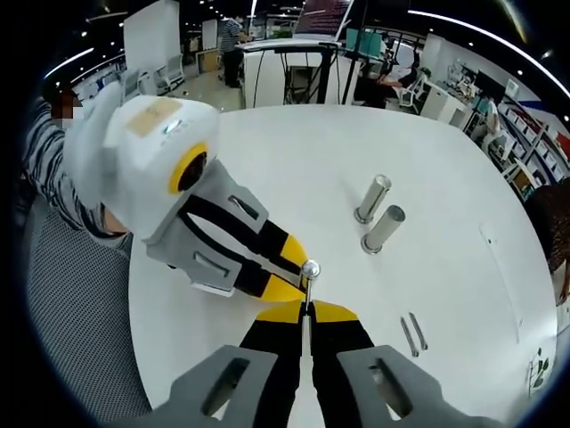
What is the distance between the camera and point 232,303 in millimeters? 160 mm
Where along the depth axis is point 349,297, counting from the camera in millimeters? 172 mm
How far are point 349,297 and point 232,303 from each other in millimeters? 115 mm
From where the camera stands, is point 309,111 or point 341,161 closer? point 341,161
